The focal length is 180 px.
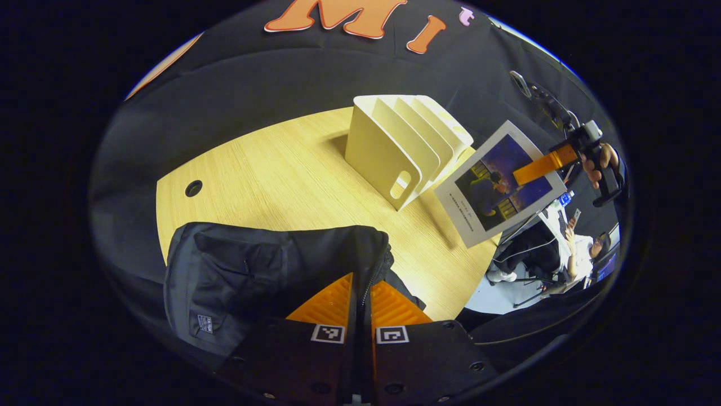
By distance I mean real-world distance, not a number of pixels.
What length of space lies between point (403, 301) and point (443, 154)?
16.96 inches

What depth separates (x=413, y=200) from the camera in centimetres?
45.1

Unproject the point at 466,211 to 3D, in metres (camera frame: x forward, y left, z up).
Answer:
(0.331, -0.226, -0.011)

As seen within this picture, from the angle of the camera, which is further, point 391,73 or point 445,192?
point 391,73

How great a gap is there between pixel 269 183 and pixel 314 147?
0.185m

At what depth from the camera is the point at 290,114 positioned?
1.686 feet

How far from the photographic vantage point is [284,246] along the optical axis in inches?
11.50

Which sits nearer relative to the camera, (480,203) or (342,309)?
(342,309)

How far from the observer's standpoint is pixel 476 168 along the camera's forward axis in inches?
11.60

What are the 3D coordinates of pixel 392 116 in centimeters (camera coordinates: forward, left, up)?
(37.0, -8.1, 24.0)

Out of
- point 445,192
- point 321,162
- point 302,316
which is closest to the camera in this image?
point 302,316

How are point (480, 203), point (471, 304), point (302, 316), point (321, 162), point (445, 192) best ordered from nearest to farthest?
point (302, 316) < point (480, 203) < point (445, 192) < point (321, 162) < point (471, 304)

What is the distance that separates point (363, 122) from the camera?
347 millimetres

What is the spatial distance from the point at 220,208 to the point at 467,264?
2.017ft

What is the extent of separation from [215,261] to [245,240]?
0.253ft

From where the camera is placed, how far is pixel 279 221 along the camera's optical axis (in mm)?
344

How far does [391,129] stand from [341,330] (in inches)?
17.26

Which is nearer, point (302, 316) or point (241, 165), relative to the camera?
point (302, 316)

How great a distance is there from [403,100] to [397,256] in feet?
1.578

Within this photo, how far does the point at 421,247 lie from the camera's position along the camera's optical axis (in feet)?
1.233

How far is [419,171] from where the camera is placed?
0.311 meters

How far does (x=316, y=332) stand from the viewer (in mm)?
61

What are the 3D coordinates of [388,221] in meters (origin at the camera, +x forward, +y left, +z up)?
(0.398, -0.068, -0.037)
